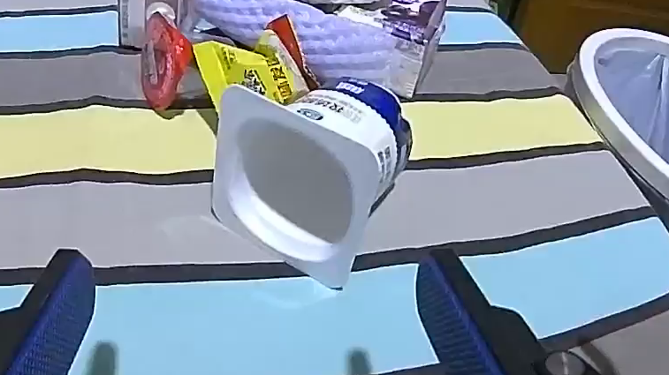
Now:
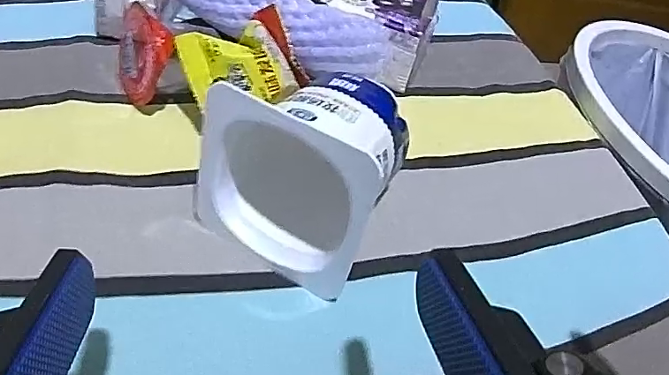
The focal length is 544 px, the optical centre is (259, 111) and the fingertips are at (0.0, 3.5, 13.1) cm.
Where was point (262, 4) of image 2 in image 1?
[276, 15]
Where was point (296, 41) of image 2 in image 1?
[307, 49]
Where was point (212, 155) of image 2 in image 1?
[227, 154]
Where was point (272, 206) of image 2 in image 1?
[282, 201]
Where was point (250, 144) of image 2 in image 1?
[262, 143]
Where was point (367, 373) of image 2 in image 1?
[369, 358]
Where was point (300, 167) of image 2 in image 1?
[308, 165]
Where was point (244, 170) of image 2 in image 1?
[256, 168]
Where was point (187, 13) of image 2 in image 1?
[205, 24]
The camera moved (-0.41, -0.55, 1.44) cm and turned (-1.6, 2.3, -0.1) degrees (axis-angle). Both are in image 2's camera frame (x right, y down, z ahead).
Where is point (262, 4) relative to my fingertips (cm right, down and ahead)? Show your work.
Same point in image 1: (276, 15)
Lens distortion: small
Without the rotation = (276, 15) rotated by (1.6, -2.3, 0.1) degrees = (254, -1)
Disparity in x = 254 - 262 = -8 px, too small to triangulate
Estimated depth: about 25.9 cm
Right of the camera = (x - centre x) * depth / focal length = (262 - 259) * 25.9 / 544 = 0.1 cm
Down from the camera = (y - centre y) * depth / focal length = (4 - 111) * 25.9 / 544 = -5.1 cm
From the fingertips = (right, down, depth) - fingertips = (0.1, -5.1, 25.9) - (0.0, 3.5, 13.1) = (0.1, -8.6, 12.8) cm
Between the fingers? no
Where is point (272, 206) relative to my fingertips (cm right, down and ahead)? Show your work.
Same point in image 1: (282, 201)
Lens distortion: small
Without the rotation = (282, 201) rotated by (1.6, -2.3, 0.1) degrees = (260, 185)
Disparity in y = 185 - 206 = -21 px
Pixels from centre = 185 - 111 = 74 px
Depth = (focal length * move down - pixels from centre * move ahead) / disparity = (544 * (-0.55) - 74 * 1.44) / (-21) = (-299.2 - 106.56) / (-21) = -405.76 / (-21) = 19.3 cm
Right of the camera = (x - centre x) * depth / focal length = (272 - 259) * 19.3 / 544 = 0.5 cm
Down from the camera = (y - centre y) * depth / focal length = (206 - 111) * 19.3 / 544 = 3.4 cm
From the fingertips = (right, down, depth) - fingertips = (0.5, 3.4, 19.3) - (0.0, 3.5, 13.1) = (0.5, -0.1, 6.2) cm
Between the fingers? no
